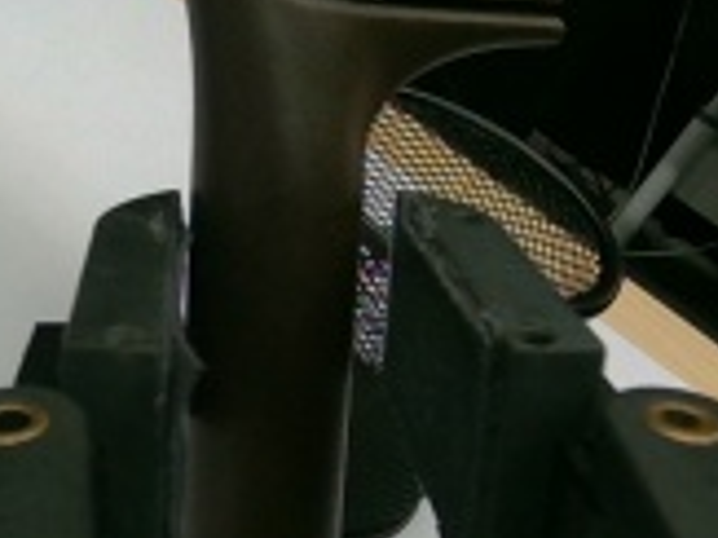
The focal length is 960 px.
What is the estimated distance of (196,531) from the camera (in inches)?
3.62

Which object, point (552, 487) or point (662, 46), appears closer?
point (552, 487)

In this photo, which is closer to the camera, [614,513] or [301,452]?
[614,513]

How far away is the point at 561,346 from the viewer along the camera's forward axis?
2.88 inches

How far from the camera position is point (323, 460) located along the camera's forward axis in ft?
0.302

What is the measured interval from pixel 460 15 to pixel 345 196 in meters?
0.020

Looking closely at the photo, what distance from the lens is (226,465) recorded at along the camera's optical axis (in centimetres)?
9.0

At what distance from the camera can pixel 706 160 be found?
5.445 feet

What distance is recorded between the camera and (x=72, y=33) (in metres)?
0.412

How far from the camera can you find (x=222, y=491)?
91mm

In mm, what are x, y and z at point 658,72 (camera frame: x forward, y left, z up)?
(1849, -540, 363)

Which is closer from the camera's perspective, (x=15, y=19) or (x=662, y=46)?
(x=15, y=19)

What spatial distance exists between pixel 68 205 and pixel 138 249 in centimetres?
25.4

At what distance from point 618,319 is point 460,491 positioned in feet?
1.370

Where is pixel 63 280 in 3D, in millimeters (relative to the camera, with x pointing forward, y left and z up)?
(294, 94, -4)

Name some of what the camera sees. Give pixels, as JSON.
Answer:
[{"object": "mesh cup", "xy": [521, 218]}]

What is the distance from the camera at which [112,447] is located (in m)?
0.071
